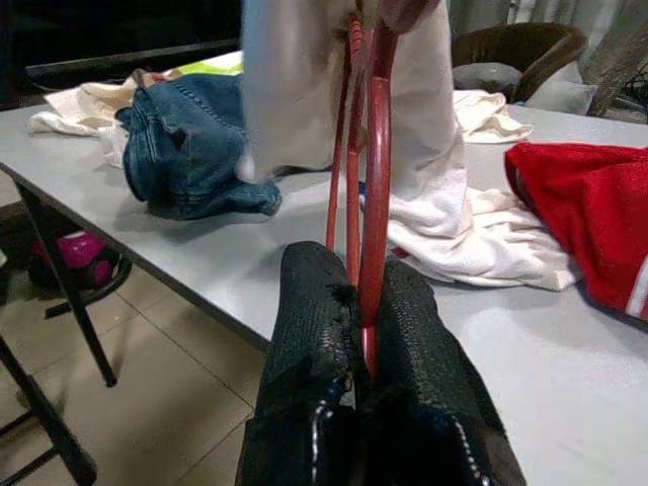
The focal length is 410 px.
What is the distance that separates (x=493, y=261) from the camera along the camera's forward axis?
0.29 m

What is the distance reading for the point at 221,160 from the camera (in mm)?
395

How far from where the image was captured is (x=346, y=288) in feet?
0.24

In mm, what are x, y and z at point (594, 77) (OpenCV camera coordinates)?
(843, -497, 1241)

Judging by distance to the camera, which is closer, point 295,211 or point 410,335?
point 410,335

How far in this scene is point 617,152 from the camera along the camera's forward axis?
0.33 metres

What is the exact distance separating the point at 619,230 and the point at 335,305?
295mm

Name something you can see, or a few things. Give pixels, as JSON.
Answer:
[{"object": "hanger", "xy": [376, 152]}]

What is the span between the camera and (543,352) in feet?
0.83

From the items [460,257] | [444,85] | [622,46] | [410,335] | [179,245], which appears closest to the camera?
[410,335]

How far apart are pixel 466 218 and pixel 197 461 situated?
2.794 ft

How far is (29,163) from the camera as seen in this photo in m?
0.53

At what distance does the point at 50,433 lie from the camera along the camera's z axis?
0.90m

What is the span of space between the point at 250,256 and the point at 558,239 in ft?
0.82

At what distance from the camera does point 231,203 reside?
409 mm

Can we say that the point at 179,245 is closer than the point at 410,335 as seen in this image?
No

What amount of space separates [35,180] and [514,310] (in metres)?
0.52

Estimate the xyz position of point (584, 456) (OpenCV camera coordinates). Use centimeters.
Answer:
(13.1, 10.6, 20.1)
